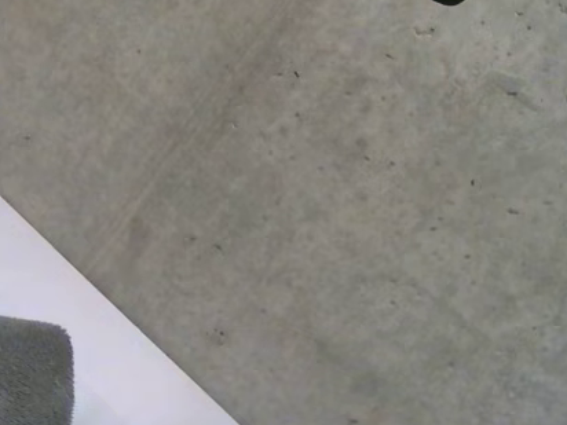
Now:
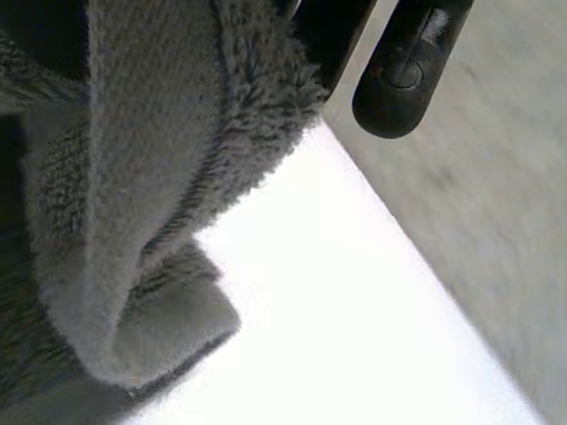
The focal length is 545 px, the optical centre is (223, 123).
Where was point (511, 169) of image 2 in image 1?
[264, 318]
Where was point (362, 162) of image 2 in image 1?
[157, 337]
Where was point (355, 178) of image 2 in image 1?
[152, 357]
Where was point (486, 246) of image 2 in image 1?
[262, 384]
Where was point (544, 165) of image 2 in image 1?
[284, 310]
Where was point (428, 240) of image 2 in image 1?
[221, 389]
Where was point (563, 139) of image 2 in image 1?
[292, 287]
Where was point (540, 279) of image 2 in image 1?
[304, 399]
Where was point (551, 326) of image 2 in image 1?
out of view
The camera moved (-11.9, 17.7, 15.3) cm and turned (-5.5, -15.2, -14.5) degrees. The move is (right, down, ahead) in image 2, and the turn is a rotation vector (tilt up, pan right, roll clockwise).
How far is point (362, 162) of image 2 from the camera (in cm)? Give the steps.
Match in image 1: (157, 337)
Lens distortion: small
Without the rotation = (157, 337) rotated by (5.5, 15.2, 14.5) degrees = (257, 273)
Shift in y = 273 - 162 = 111 px
Pixels from centre = 273 - 123 = 150 px
Depth = (focal length × move down - pixels from centre × move ahead) / shift = (545 × 17.7 - 150 × 15.3) / 111 = (9646.5 - 2295) / 111 = 7351.5 / 111 = 66.2 cm
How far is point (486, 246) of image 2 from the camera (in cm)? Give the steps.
Match in image 1: (262, 384)
Lens distortion: small
Without the rotation = (262, 384) rotated by (5.5, 15.2, 14.5) degrees = (345, 351)
Shift in x = 345 - 486 = -141 px
Pixels from centre = 345 - 223 = 122 px
Depth = (focal length × move right - pixels from centre × move ahead) / shift = (545 × (-11.9) - 122 × 15.3) / (-141) = (-6485.5 - 1866.6) / (-141) = -8352.1 / (-141) = 59.2 cm
